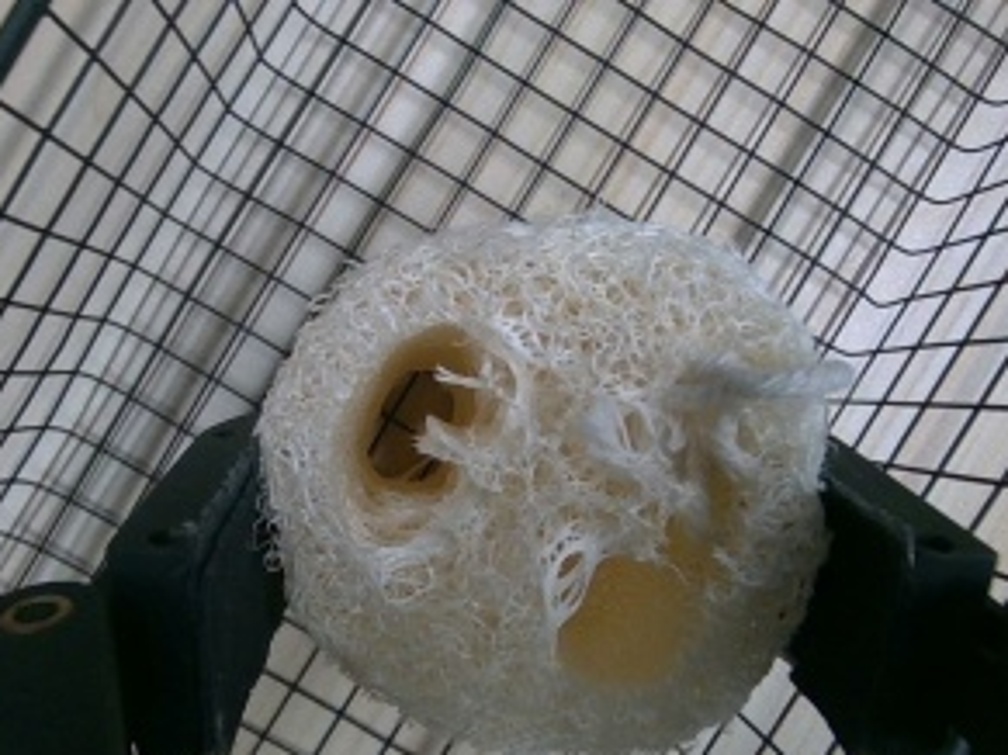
Operator: Determine whether the loofah sponge is narrower than 10 centimetres.
Robot: Yes
Operator: What's the depth to the basket? No need to be exact.
Robot: 17 centimetres
